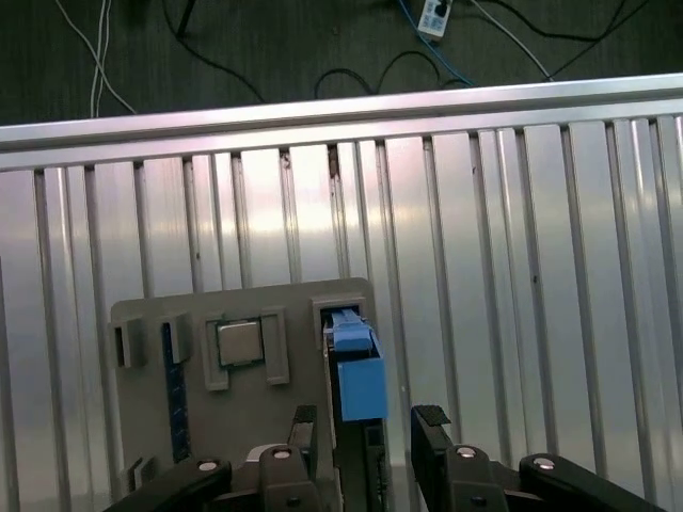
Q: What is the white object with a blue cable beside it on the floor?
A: A power strip
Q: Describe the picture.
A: A black two-fingered gripper is over a grey plate holding a square chip-like piece and a blue part, on a ribbed metal surface with cables on the floor beyond.
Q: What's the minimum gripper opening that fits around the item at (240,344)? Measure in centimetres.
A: 3.1 centimeters
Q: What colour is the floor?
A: Dark grey-green
